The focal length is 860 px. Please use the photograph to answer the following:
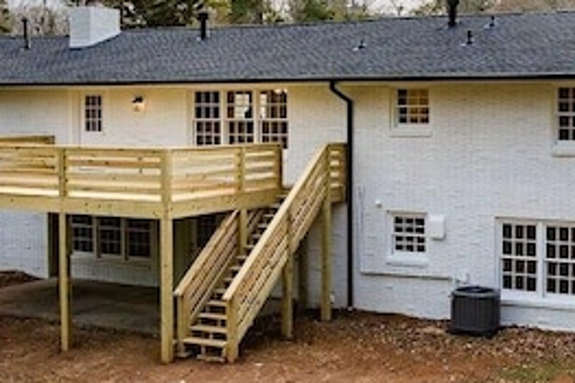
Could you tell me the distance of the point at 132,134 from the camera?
17873 mm

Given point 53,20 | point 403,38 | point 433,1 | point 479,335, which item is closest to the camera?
point 479,335

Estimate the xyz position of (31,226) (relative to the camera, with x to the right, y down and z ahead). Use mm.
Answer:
(-5644, 748, 19326)

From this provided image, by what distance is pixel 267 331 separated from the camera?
1471cm

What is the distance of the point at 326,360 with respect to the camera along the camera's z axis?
13.1 m

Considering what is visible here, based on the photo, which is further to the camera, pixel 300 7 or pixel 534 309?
pixel 300 7

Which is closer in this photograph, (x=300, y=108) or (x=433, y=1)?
(x=300, y=108)

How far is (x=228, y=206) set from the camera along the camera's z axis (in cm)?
1425

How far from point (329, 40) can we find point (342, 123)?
2585mm

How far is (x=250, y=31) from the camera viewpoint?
19.2 metres

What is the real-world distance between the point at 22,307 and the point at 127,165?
15.7 feet

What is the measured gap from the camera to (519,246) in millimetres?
14360

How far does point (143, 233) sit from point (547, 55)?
9019 millimetres

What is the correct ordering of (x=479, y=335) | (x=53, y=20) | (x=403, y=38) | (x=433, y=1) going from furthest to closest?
(x=53, y=20) > (x=433, y=1) > (x=403, y=38) > (x=479, y=335)

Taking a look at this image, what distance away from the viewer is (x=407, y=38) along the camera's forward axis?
16.6 m

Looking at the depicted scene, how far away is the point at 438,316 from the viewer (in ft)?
49.0

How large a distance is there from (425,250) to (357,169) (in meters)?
1.89

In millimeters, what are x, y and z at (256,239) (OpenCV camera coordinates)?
(-528, 828, 15166)

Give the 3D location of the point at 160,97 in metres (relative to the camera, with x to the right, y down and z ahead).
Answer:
(-2.57, -1.93, 17.49)

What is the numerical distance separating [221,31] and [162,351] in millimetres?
8729

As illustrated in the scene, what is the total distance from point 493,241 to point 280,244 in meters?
3.58

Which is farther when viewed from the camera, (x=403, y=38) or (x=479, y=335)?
(x=403, y=38)

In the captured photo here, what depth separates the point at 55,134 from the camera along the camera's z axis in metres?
18.7
